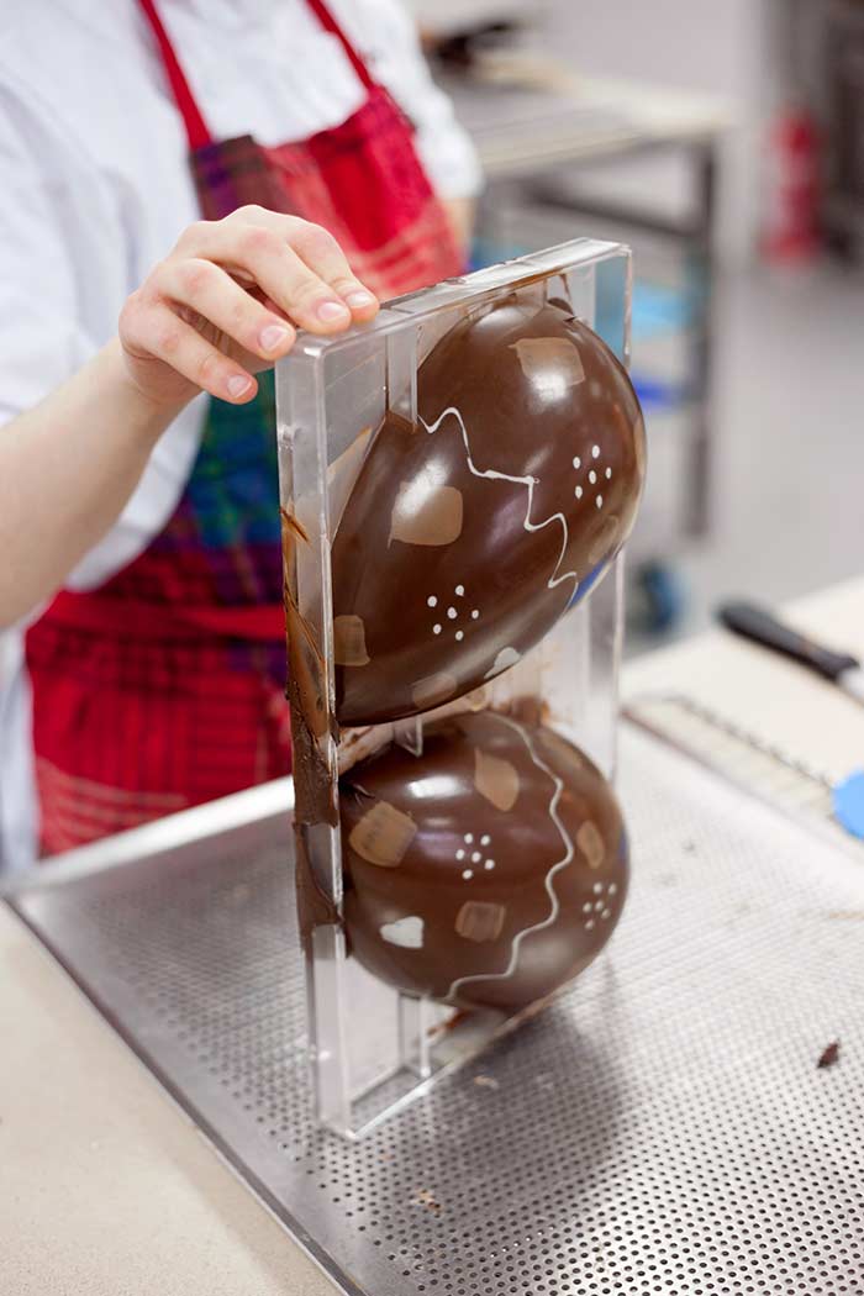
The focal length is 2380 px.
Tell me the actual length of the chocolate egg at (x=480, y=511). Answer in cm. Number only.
19
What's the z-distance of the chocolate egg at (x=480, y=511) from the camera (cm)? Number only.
99
